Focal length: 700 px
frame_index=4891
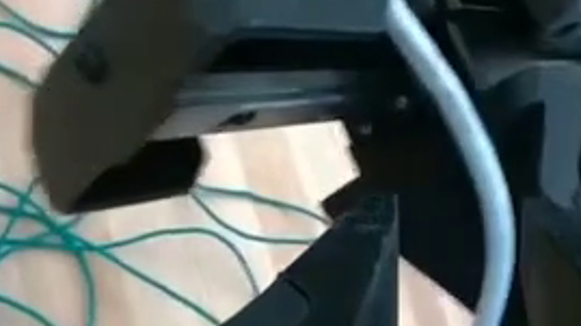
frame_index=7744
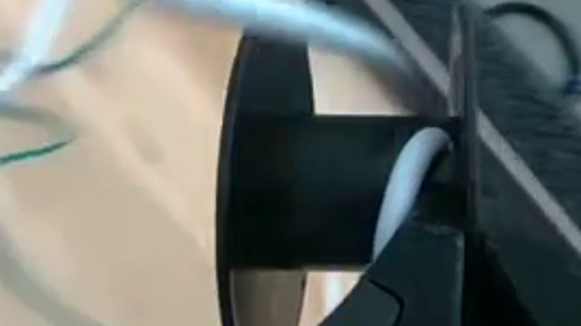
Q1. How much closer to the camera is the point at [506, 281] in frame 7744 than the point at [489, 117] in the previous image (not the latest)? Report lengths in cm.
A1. 4.7 centimetres.

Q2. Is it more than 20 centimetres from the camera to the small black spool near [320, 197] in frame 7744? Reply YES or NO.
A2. NO.

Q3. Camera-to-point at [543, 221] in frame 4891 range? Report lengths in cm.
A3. Around 9.1 centimetres.

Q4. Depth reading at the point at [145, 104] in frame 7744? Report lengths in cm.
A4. Around 33.3 centimetres.

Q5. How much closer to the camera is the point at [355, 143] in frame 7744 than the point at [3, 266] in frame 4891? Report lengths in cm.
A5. 19.6 centimetres.

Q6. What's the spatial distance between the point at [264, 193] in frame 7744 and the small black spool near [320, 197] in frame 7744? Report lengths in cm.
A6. Around 1.0 centimetres.

